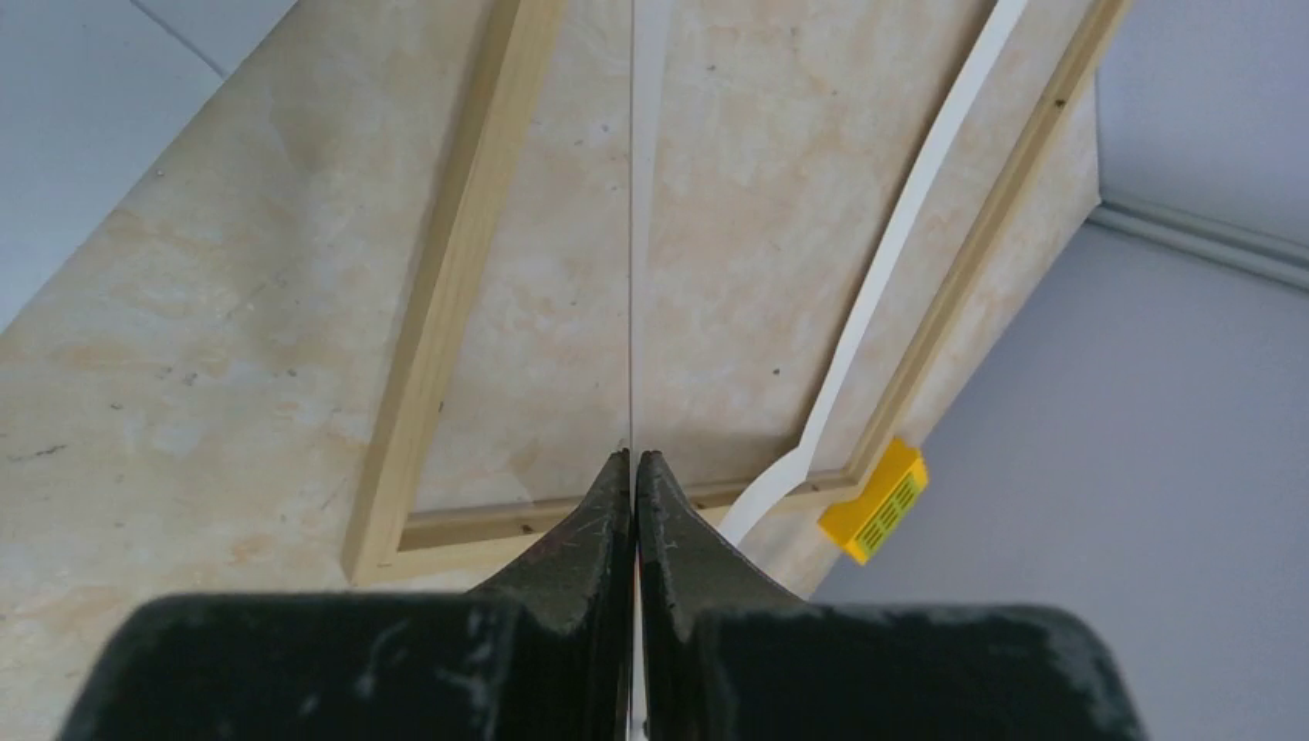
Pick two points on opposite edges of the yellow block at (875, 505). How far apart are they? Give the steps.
True span: about 10.0 cm
Opposite edges: (838, 544), (921, 457)
Apparent span = sqrt((921 - 838)^2 + (544 - 457)^2) = 120 px
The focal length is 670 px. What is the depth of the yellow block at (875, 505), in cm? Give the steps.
Depth = focal length * true span / apparent span = 670 * 10.0 / 120 = 55.8 cm
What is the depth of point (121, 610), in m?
0.221
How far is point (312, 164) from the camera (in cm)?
19.3
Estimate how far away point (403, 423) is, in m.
0.239
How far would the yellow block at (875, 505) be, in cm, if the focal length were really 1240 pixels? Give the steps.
Depth = focal length * true span / apparent span = 1240 * 10.0 / 120 = 103.3 cm
